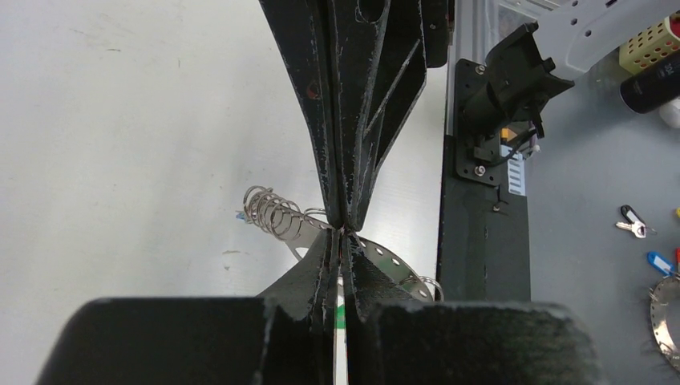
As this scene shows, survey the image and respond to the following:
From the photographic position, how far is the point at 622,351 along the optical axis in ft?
1.48

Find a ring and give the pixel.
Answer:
(664, 313)

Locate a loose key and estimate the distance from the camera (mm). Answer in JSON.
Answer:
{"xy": [633, 224], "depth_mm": 522}

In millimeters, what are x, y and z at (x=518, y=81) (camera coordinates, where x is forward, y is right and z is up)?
(386, 194, 127)

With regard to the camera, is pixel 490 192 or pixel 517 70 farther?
pixel 490 192

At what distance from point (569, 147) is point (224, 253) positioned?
1.726 feet

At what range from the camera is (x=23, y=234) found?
0.31 m

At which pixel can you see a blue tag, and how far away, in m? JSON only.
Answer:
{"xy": [657, 261], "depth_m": 0.511}

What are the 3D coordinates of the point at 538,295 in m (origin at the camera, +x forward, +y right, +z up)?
(0.441, 0.248, -0.128)

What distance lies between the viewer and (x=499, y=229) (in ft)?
1.49

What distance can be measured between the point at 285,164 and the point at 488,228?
27.1 cm

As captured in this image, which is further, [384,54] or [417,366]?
[384,54]

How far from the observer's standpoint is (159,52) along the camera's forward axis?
402mm

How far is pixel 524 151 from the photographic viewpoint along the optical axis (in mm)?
508

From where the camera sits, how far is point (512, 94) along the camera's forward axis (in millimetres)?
396

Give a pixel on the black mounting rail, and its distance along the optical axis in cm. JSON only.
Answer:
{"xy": [481, 224], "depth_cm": 44.9}

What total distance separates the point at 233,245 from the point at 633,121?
0.69 meters

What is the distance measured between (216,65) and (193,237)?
209 millimetres

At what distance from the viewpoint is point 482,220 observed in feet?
1.48

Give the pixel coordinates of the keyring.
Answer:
(385, 261)

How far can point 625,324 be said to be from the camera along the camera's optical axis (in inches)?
18.30

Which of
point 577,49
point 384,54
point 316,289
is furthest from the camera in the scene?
point 577,49
